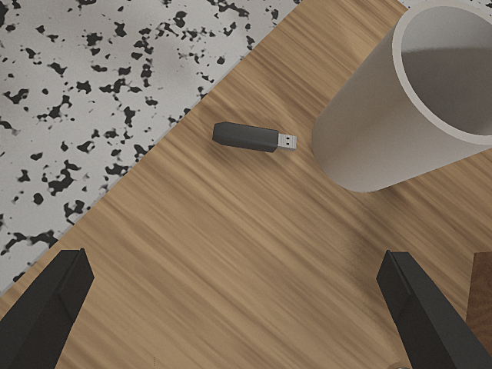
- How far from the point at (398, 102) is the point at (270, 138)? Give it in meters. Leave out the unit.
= 0.08
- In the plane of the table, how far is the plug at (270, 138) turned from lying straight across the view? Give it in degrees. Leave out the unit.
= 5
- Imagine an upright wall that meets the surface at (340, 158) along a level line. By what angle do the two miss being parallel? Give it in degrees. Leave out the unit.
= 1
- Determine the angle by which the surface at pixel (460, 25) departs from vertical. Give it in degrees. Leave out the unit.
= 0
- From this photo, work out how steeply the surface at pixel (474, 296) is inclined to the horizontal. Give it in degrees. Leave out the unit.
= 90
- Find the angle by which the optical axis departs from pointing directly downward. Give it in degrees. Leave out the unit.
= 19
